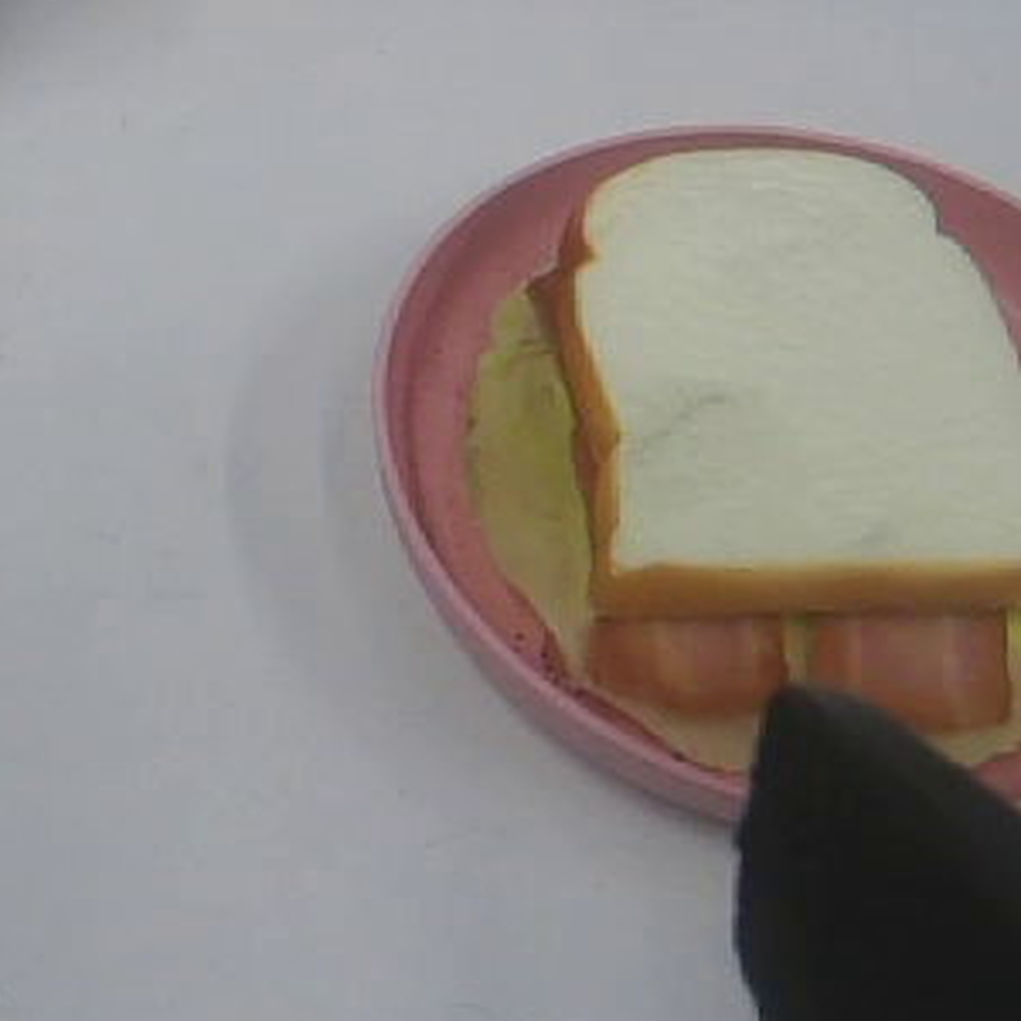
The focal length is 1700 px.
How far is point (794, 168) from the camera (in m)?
0.441
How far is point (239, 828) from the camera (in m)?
0.382
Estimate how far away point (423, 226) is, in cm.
50.4
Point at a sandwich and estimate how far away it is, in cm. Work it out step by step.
Position in the image: (764, 461)
Edge pixels: (530, 597), (1020, 361)
Size in the image = sqrt((1020 - 530)**2 + (597 - 361)**2) = 544 px
Actual size ~ 12.6 cm
Distance from the camera = focal length * actual size / size in the image = 1700 * 12.6 / 544 = 39.4 cm
